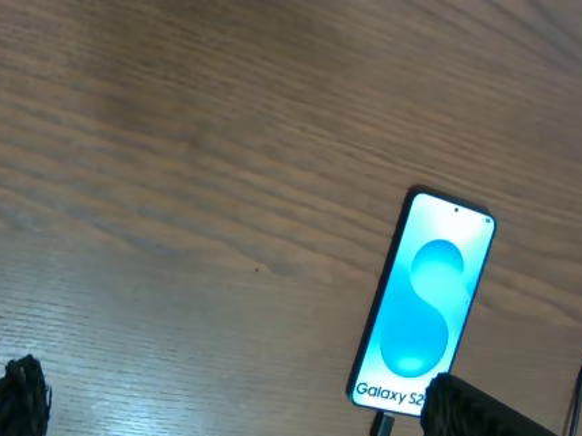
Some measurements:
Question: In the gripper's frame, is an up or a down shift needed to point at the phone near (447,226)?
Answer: down

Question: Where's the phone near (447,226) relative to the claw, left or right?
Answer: right

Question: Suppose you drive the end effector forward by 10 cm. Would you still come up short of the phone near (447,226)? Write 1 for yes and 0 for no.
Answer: 1

